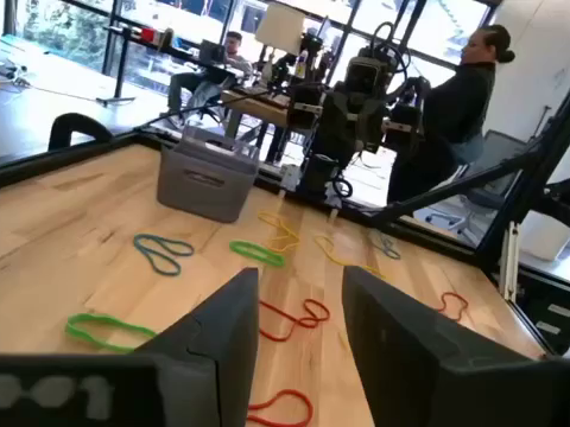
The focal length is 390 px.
Question: Pixel (257, 223): less than 42 cm from camera?
(A) Yes
(B) No
Answer: B

Question: If I'm looking through this camera, how far away is pixel (565, 99)?
(A) 66 cm
(B) 24 cm
(C) 15 cm
(D) 40 cm
Answer: A

Question: Depth of pixel (289, 254) from the viewer?
(A) 54 cm
(B) 80 cm
Answer: A

Question: Which of pixel (247, 212) and pixel (435, 32) is at the front, depth-wise?
(A) pixel (435, 32)
(B) pixel (247, 212)
Answer: B

